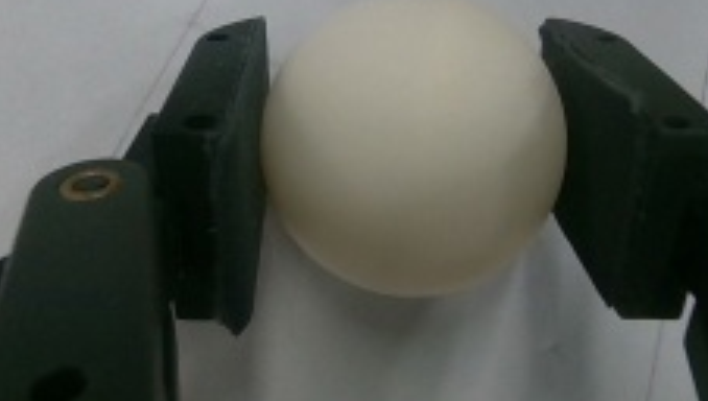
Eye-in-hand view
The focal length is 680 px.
[request] what depth is point (590, 189) at
[reply] Approximately 0.079 m
[request] I'd like to know the distance between the white ball at (411, 139) and point (242, 380).
[reply] Approximately 0.050 m
[request] Camera-to-white ball at (411, 139) range?
[reply] Approximately 0.067 m
[request] Give me the depth of point (339, 177).
[reply] Approximately 0.070 m
